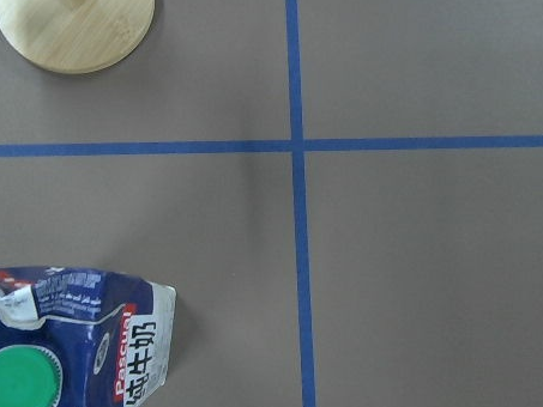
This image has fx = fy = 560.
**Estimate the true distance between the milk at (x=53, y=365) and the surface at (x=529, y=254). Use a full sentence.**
The segment joining the milk at (x=53, y=365) and the surface at (x=529, y=254) has a length of 37.1 cm.

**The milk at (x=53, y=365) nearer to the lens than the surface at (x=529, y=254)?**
Yep

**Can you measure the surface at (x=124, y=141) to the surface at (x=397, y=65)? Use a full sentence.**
The straight-line distance between the surface at (x=124, y=141) and the surface at (x=397, y=65) is 23.5 cm.

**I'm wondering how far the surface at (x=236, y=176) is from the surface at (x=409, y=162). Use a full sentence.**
The direct distance between the surface at (x=409, y=162) and the surface at (x=236, y=176) works out to 14.1 cm.

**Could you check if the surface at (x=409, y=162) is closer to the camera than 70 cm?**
Yep

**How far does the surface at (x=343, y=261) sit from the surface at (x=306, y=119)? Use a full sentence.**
The distance separating the surface at (x=306, y=119) and the surface at (x=343, y=261) is roughly 12.0 cm.

